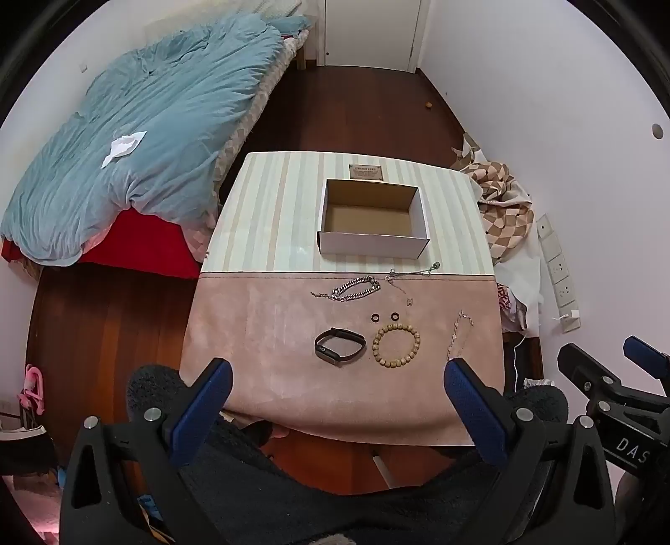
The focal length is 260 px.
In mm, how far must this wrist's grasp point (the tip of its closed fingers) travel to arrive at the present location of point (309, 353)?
273

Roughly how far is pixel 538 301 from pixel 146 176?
1170 millimetres

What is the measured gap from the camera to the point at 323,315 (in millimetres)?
414

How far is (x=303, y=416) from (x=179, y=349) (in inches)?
27.35

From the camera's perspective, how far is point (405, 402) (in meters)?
0.36

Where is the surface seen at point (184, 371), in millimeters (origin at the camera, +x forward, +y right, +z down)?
(365, -261, 148)

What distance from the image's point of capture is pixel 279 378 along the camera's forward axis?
372 millimetres

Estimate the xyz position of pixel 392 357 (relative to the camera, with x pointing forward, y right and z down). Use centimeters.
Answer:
(39.0, 8.9, 11.5)

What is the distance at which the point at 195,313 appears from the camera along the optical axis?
0.41 meters

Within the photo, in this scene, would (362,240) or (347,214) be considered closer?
(362,240)

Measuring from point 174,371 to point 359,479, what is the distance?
0.67 metres

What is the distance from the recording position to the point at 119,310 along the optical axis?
0.83 meters

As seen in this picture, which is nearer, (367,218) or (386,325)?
(386,325)

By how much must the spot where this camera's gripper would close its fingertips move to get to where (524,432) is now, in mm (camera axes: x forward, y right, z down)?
(-76, 60, 12)

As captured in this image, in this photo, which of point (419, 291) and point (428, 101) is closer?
point (419, 291)

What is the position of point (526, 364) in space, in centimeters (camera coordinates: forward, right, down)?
(77.5, 74.7, 31.3)

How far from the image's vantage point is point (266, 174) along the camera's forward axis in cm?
53.5

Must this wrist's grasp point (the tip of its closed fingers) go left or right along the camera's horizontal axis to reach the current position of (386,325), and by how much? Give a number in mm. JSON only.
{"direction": "right", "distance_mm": 80}

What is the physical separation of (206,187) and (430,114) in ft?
5.45

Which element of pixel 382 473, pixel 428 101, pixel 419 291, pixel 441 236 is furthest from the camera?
pixel 428 101

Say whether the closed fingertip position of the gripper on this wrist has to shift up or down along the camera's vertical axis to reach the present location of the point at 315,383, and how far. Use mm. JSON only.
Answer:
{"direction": "down", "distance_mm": 116}

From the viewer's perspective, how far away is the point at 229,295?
0.42 metres

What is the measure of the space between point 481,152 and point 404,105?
87.2 cm

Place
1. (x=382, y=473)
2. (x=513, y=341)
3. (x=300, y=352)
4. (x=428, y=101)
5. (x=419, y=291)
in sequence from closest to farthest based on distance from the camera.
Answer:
(x=300, y=352) → (x=419, y=291) → (x=382, y=473) → (x=513, y=341) → (x=428, y=101)

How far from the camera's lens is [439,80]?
1402mm

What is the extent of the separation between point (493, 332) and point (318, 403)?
33.6 centimetres

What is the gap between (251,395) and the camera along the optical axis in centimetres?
35.8
